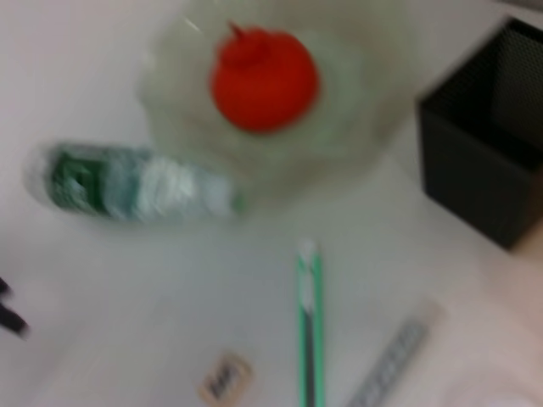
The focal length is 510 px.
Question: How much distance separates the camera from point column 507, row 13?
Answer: 15.4 inches.

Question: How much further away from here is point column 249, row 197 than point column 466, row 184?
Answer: 3.6 inches.

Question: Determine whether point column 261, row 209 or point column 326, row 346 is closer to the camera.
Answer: Point column 326, row 346.

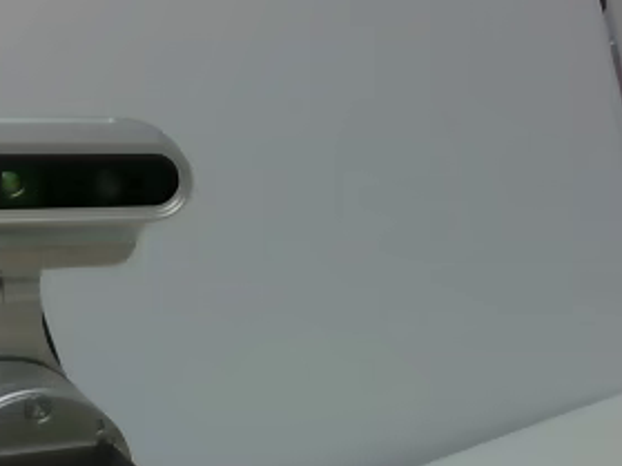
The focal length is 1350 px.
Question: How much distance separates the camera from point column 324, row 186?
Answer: 33.3 inches.

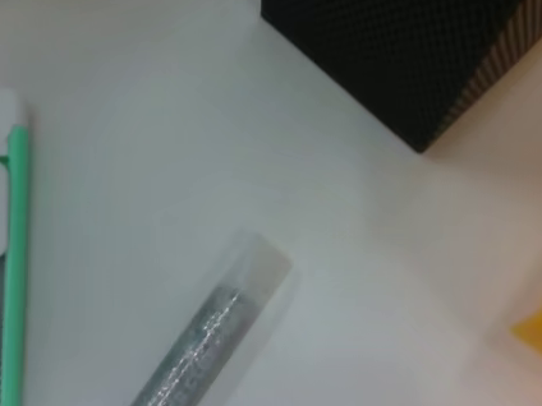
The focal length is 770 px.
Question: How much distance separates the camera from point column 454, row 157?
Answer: 9.6 inches.

